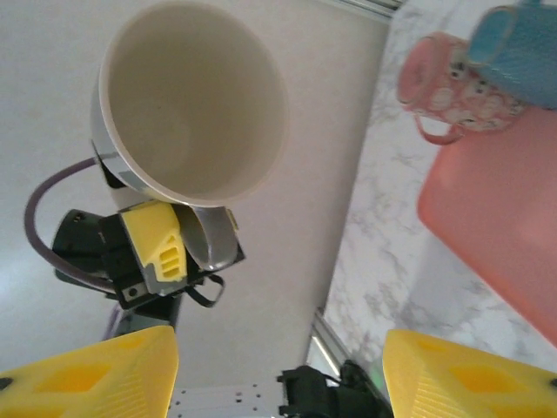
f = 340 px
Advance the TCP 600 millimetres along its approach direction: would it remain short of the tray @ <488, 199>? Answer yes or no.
no

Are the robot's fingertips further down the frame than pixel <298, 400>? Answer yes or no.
no

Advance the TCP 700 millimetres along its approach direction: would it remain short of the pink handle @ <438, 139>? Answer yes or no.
no

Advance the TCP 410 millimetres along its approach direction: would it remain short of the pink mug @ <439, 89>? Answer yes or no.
no

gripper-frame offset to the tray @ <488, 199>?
240 millimetres right; 80 millimetres down; 298 millimetres forward

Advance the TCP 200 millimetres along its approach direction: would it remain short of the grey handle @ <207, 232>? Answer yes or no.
no

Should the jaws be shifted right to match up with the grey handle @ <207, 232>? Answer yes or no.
no

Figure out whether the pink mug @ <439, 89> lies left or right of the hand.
right

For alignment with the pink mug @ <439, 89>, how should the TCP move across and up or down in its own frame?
163 millimetres right; 41 millimetres up

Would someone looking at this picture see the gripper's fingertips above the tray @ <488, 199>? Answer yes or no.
no

